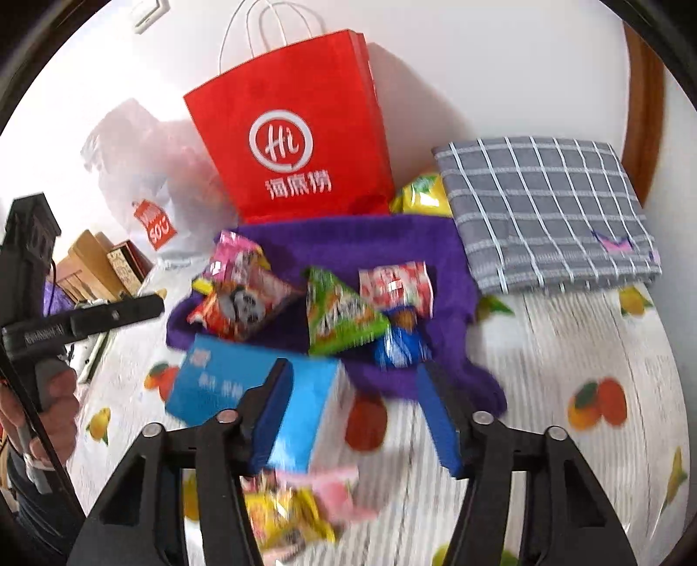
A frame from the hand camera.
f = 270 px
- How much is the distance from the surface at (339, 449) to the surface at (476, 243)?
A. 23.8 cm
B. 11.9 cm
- A
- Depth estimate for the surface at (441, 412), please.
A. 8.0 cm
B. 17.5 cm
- A
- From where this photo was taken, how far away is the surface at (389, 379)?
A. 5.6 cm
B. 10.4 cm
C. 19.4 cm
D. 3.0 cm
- C
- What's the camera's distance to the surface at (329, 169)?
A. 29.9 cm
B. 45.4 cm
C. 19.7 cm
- A
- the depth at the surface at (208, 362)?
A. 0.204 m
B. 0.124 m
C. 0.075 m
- A
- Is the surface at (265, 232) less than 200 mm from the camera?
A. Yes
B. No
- B
